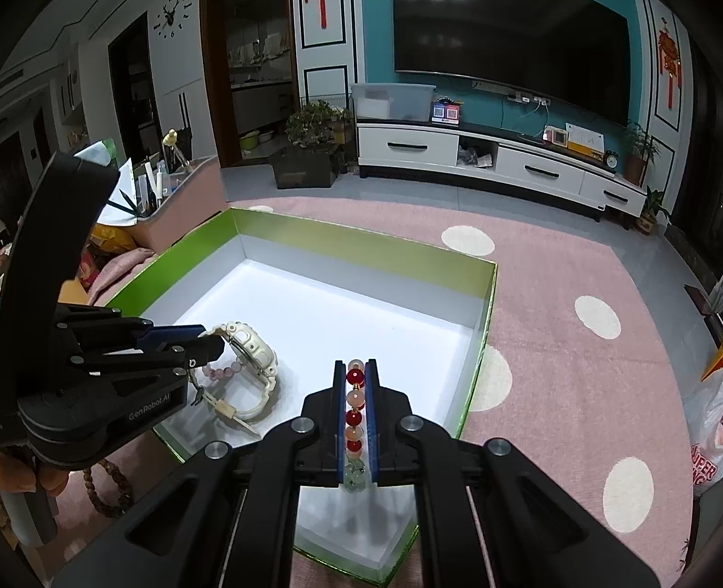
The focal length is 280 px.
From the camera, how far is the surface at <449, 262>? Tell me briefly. 0.2 meters from the camera.
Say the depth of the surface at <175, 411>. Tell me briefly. Estimated at 0.1 meters.
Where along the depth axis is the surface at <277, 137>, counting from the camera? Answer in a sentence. The camera is 3.2 meters from the surface at <277, 137>.
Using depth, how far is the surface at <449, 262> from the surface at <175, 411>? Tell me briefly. Estimated: 0.2 meters.
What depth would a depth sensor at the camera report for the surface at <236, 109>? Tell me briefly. 2.3 meters from the camera.
